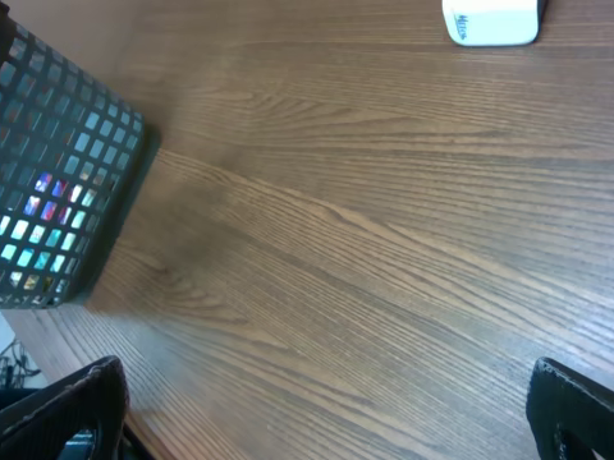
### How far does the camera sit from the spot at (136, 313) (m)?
0.617 m

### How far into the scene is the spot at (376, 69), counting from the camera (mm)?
500 mm

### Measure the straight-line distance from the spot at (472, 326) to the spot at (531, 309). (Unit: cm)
4.9 cm

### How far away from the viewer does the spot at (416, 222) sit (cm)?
41.0 cm

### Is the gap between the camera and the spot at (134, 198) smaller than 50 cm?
No

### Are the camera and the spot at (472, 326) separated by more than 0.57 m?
No

